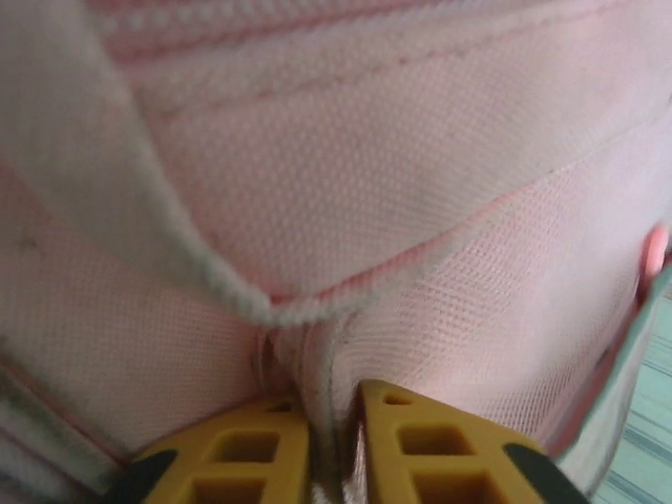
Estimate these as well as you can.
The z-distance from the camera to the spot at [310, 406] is 7.4 centimeters.
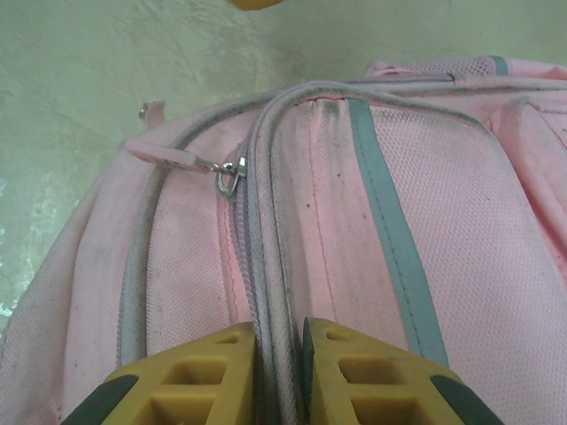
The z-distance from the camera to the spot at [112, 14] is 26.0 centimeters.
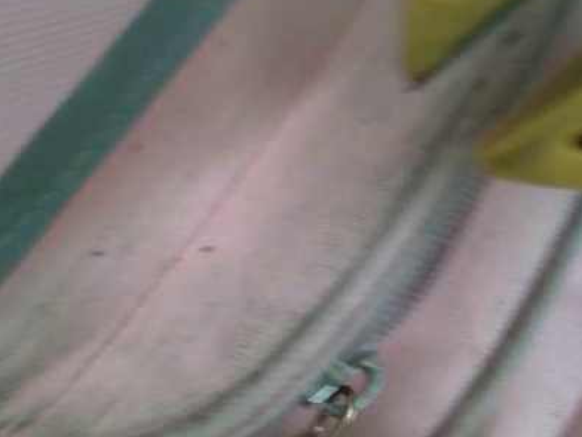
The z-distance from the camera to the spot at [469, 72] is 8.8 centimeters.
